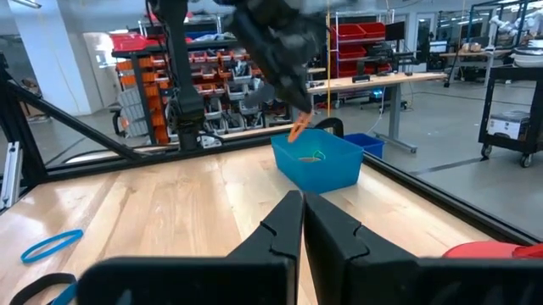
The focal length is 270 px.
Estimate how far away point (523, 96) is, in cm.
297.7
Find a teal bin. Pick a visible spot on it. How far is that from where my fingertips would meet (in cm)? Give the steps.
Where the fingertips would meet: pixel (299, 200), depth ≈ 10.9 cm
Teal bin: pixel (317, 168), depth ≈ 47.1 cm
Ahead = object depth - fingertip depth = 47.1 - 10.9 = 36.2 cm
Right of the fingertips ≈ 6.6 cm
Down from the fingertips ≈ 0.5 cm
Total distance = √(ahead² + right² + down²) = √(36.2² + 6.6² + 0.5²) = 36.8 cm
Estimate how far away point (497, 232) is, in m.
0.336
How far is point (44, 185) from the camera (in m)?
0.636
